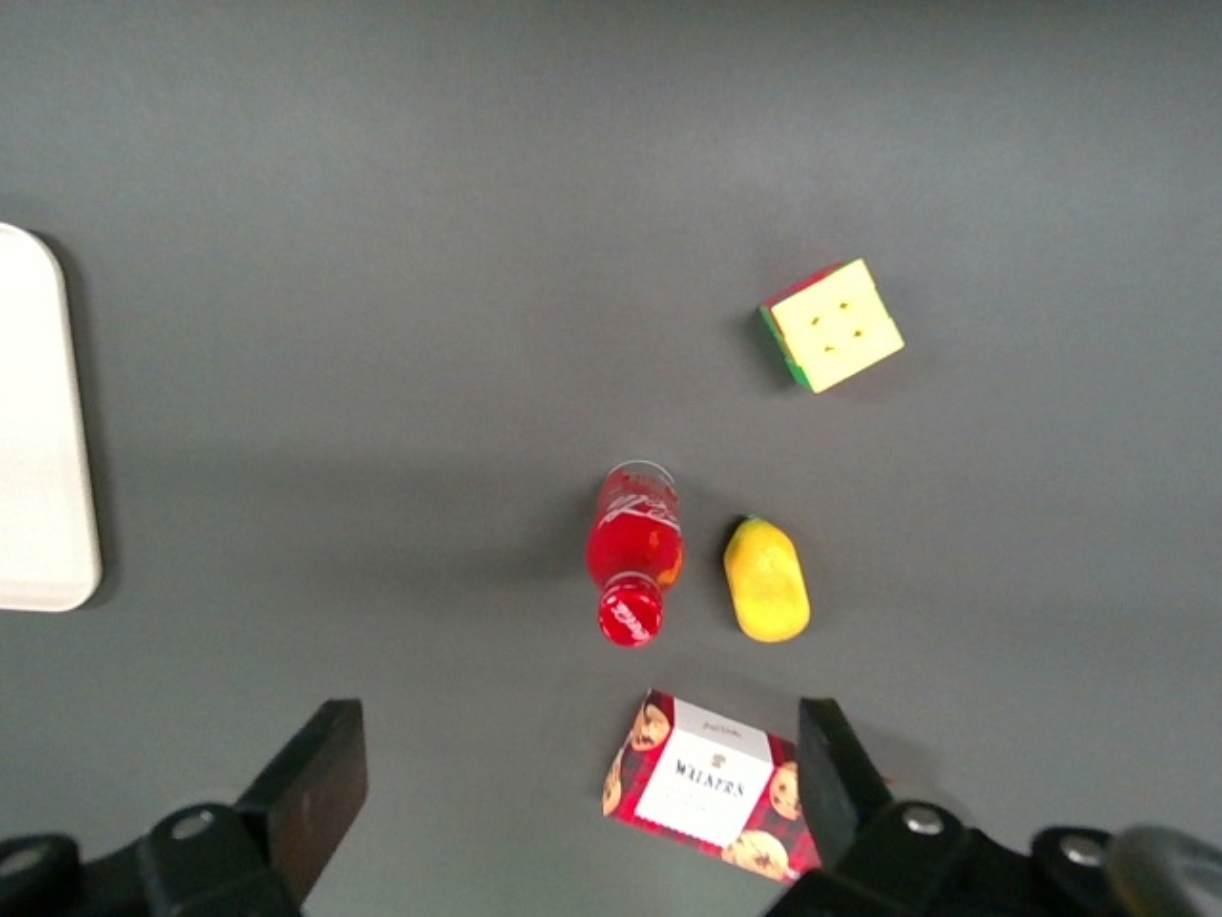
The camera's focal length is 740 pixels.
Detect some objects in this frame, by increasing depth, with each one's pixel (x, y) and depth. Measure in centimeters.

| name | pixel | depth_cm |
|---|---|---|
| red bottle | [634, 551] | 35.8 |
| yellow cube | [833, 325] | 41.7 |
| yellow mango | [770, 598] | 46.2 |
| red cookie box | [684, 772] | 50.0 |
| white tray | [50, 560] | 51.5 |

